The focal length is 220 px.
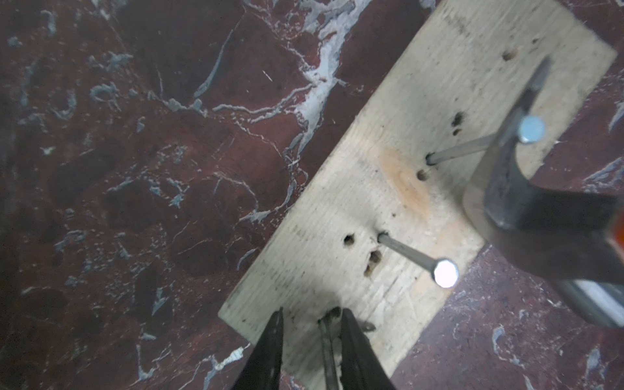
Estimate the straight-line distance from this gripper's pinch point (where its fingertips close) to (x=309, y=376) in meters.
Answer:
0.03

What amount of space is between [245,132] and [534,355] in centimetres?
22.7

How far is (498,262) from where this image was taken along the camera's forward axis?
14.0 cm

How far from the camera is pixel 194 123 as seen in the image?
5.41 inches

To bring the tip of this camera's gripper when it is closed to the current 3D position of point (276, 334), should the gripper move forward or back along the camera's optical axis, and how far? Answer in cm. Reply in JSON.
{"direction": "back", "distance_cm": 1.7}

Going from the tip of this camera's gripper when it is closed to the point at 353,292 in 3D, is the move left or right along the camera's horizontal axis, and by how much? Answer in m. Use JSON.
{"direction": "right", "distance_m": 0.019}

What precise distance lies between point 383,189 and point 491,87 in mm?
66

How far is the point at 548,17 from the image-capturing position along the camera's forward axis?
100mm

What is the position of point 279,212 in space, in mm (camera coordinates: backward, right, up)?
(-138, -20, -11)

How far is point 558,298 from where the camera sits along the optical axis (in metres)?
0.14

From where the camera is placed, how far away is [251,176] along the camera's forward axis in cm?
13.8

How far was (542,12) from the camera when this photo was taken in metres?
0.10

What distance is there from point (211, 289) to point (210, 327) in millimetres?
22

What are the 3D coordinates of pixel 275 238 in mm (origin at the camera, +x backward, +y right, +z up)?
(-98, -16, -19)

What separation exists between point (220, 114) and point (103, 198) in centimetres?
8.8

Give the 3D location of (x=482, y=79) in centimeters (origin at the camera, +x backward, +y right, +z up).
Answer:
(-10.0, 7.8, 4.9)

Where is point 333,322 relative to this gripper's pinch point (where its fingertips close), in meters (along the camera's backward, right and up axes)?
(-0.003, 0.010, -0.004)

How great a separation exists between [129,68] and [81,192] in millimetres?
79

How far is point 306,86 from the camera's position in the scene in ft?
0.45

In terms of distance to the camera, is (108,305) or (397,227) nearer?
(397,227)

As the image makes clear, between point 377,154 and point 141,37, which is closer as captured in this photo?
point 377,154

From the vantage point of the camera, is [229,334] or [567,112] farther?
[229,334]

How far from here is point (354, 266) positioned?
99 millimetres

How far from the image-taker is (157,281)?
13.7cm

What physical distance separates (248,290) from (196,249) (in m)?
0.06
